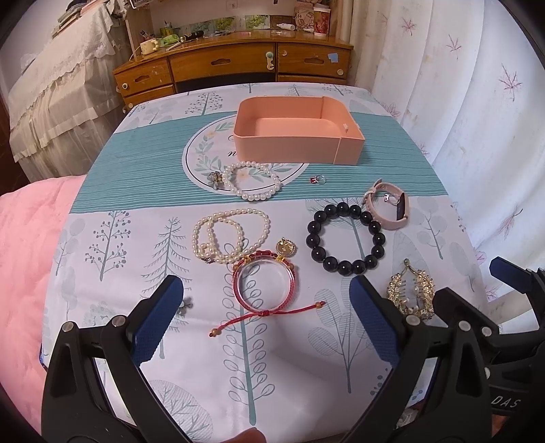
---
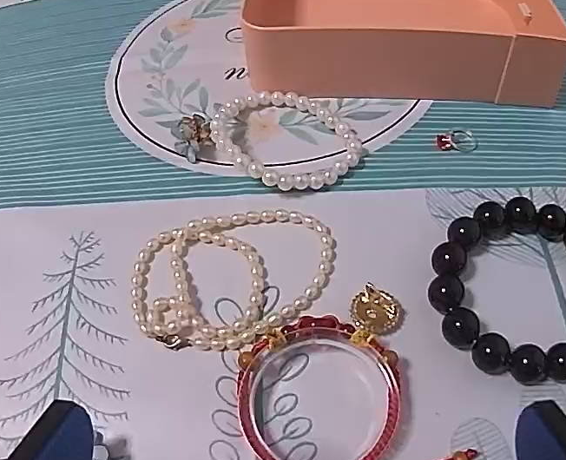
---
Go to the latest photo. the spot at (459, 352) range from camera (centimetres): 20.0
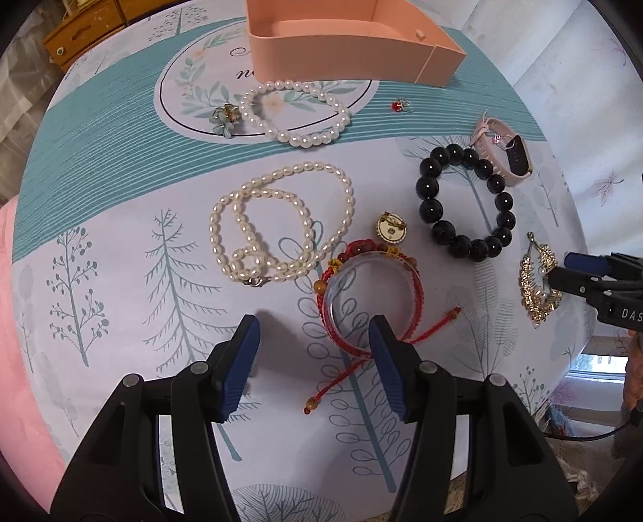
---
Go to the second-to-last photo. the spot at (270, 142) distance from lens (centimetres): 27.1
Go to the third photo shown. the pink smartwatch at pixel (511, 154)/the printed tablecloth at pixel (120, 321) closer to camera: printed tablecloth
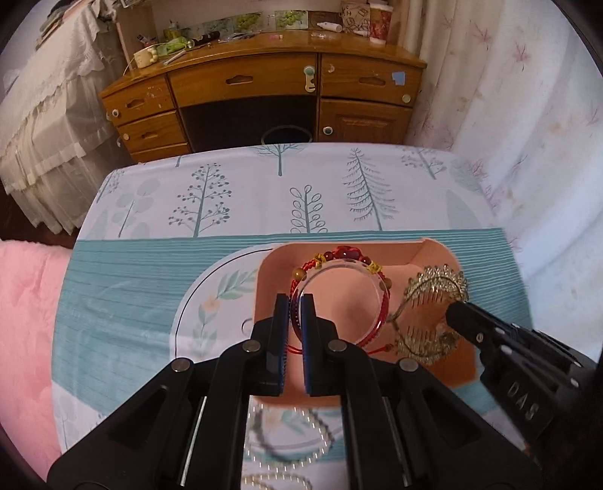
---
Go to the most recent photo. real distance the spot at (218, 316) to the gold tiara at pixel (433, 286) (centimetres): 18.4
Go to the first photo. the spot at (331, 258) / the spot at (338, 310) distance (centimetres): 5.3
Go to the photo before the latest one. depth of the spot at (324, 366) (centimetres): 12.5
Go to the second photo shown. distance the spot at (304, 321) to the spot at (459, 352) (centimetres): 6.3
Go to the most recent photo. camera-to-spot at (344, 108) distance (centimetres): 68.0
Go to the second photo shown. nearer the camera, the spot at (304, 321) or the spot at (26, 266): spot at (304, 321)
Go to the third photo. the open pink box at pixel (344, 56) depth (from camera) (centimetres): 13.9
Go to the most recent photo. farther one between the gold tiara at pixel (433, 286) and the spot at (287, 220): spot at (287, 220)
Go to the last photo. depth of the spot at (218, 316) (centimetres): 20.2
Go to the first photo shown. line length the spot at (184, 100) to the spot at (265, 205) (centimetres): 38.9
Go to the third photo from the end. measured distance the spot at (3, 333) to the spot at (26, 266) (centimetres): 3.5
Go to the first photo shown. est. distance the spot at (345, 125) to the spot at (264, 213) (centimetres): 20.6
